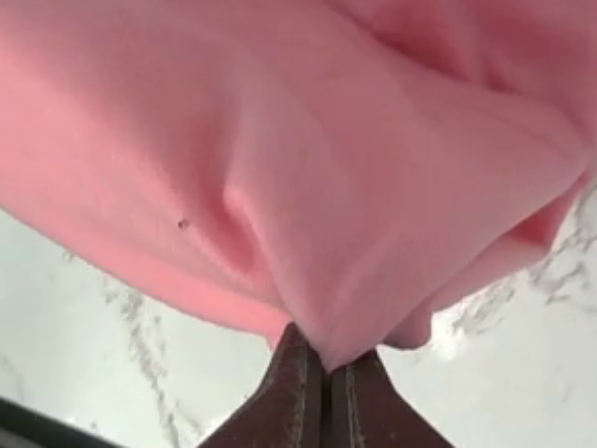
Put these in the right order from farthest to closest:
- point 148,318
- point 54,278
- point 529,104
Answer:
point 54,278 > point 148,318 > point 529,104

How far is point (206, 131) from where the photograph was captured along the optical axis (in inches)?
5.84

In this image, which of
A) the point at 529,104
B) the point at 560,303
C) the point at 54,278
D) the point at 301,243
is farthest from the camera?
the point at 54,278

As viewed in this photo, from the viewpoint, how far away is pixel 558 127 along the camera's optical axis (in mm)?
237

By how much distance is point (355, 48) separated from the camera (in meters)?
0.249

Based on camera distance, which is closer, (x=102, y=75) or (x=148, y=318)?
(x=102, y=75)

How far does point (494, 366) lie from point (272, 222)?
0.174 m

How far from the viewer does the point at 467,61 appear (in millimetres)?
249

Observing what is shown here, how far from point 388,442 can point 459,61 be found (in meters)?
0.180

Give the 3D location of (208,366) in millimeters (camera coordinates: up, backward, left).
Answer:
(-62, -357, 39)

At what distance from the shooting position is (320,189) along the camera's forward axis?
140 mm

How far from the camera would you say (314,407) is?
10.4 centimetres

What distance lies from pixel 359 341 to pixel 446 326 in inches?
6.72

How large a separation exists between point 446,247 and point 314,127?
0.033m

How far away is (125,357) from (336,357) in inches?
10.85

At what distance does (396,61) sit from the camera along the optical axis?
253 mm

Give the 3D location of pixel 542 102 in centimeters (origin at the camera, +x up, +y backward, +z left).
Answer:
(3.7, -24.4, -7.4)

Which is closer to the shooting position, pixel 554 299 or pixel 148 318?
pixel 554 299

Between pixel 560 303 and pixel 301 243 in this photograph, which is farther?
pixel 560 303

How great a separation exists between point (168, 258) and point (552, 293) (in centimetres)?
15.4

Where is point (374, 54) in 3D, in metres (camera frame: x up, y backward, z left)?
(0.052, -0.250, -0.024)

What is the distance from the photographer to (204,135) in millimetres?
148

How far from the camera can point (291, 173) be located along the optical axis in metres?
0.141
